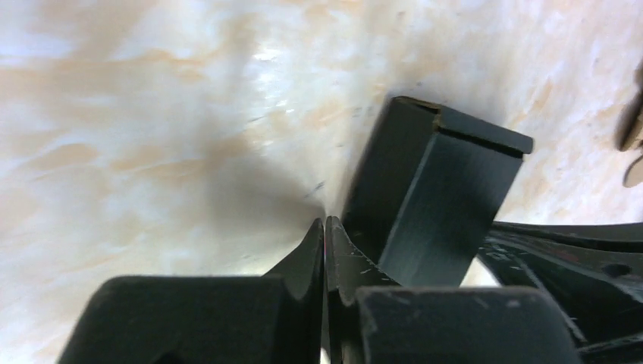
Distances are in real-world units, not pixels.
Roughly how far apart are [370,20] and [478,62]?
7.1 centimetres

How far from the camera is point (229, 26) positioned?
100 mm

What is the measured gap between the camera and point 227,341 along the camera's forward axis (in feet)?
0.098

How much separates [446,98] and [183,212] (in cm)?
13.1

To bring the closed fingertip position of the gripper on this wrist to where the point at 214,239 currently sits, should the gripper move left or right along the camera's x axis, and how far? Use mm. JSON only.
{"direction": "left", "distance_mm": 44}

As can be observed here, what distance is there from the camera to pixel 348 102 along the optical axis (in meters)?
0.133

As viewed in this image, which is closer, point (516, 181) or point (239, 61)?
point (239, 61)

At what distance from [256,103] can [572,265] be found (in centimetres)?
15.8

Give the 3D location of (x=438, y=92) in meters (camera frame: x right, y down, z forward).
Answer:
(0.054, -0.043, 0.157)

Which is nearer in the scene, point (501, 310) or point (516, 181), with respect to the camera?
point (501, 310)

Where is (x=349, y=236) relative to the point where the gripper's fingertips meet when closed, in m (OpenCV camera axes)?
(0.011, 0.006, 0.006)

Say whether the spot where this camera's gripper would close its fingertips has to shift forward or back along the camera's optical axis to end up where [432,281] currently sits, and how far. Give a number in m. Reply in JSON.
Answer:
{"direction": "forward", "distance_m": 0.023}

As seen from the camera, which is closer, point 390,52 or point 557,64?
point 390,52

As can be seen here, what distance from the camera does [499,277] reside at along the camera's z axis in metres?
0.195

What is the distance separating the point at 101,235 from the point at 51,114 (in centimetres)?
4.0

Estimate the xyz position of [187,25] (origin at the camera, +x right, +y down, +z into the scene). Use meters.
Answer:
(-0.040, -0.045, 0.094)

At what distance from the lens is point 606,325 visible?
0.151 m

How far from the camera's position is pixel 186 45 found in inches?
3.78

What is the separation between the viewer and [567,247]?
159mm

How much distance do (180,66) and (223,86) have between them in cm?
1.4

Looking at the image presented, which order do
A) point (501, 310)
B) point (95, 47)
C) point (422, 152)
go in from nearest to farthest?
point (501, 310) → point (95, 47) → point (422, 152)

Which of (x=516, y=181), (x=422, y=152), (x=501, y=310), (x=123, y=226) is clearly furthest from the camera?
(x=516, y=181)

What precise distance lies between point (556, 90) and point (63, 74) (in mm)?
256

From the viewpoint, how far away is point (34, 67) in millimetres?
81

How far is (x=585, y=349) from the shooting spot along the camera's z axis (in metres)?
0.152

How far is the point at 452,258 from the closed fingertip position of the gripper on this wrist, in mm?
73

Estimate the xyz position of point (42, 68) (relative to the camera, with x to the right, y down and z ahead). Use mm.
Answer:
(-72, -29, 82)
